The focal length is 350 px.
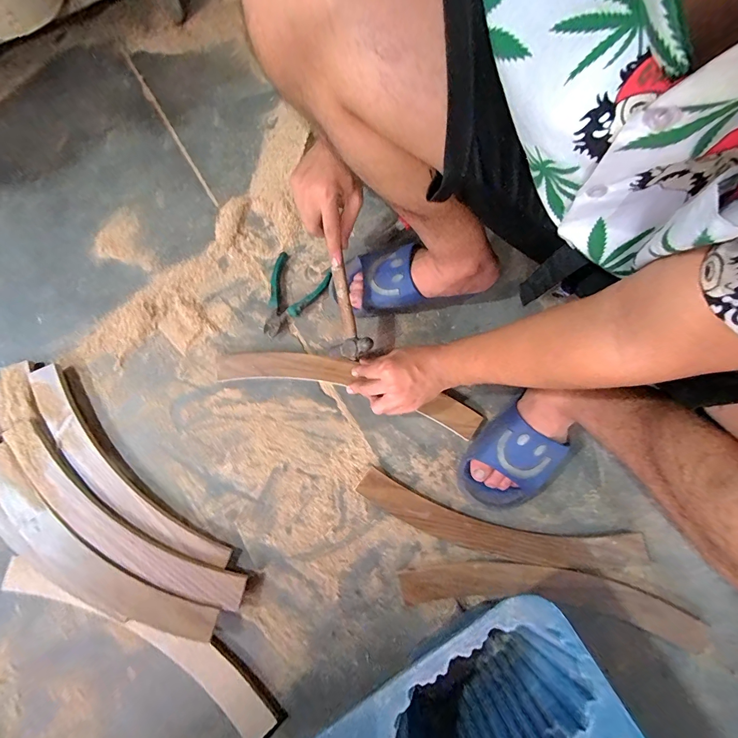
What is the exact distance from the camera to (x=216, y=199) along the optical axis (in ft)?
2.19

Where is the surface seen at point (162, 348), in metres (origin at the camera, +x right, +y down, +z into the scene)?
(-0.355, -0.036, 0.609)

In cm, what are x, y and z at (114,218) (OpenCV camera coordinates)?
(-47.2, -27.9, 65.5)

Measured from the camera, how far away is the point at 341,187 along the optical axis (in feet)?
1.59

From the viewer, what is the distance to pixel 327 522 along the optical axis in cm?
55.2

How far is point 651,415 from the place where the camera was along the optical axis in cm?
33.7

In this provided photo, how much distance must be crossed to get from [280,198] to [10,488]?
627mm

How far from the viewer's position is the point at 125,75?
725mm

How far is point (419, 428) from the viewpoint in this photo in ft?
1.93

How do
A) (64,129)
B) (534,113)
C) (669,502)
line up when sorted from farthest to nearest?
1. (64,129)
2. (669,502)
3. (534,113)

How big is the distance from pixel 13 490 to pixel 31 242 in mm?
418

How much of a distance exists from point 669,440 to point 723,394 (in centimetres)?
5.7

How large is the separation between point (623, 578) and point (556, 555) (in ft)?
0.34

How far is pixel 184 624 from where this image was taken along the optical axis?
483 mm

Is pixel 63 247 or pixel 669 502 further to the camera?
pixel 63 247

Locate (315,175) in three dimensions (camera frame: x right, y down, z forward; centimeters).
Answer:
(-7.2, -26.1, 47.8)

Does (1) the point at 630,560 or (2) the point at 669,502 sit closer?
(2) the point at 669,502

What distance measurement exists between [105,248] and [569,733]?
97.0 centimetres

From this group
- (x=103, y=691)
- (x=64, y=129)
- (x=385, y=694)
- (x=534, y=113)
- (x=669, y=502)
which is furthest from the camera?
(x=64, y=129)

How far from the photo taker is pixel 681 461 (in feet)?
0.92

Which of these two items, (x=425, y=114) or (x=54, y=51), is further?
(x=54, y=51)

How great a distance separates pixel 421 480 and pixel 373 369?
0.654ft

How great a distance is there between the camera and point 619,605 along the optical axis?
532 mm
